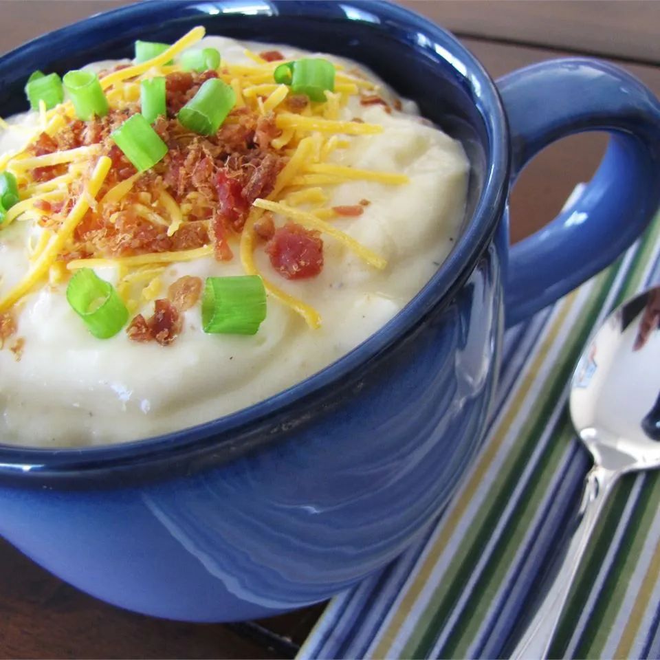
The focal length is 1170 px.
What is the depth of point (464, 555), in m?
0.248
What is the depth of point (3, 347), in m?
0.225
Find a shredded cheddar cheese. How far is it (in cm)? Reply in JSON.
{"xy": [144, 259], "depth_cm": 22.4}
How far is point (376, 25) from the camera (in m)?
0.267
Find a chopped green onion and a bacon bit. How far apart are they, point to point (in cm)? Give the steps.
Chopped green onion: at (97, 304), depth: about 22.1 cm
Bacon bit: at (232, 200), depth: about 22.7 cm
Difference in the image plane: about 3.2 cm
Depth difference = 22.7 - 22.1 = 0.6 cm
Distance = sqrt(difference in the image plane^2 + depth difference^2) = sqrt(3.2^2 + 0.6^2) = 3.3 cm
